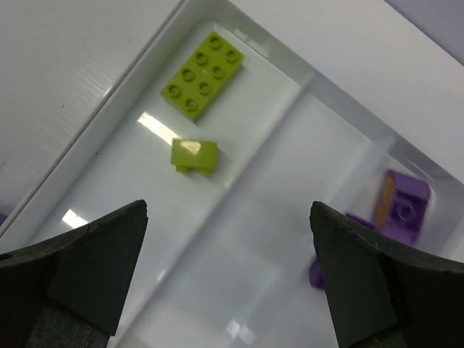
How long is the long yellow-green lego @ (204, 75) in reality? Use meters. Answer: Roughly 0.064 meters at its longest.
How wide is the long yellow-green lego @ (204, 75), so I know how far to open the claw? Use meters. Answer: Something like 0.034 meters.
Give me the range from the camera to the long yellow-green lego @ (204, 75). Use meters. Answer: About 0.217 meters.
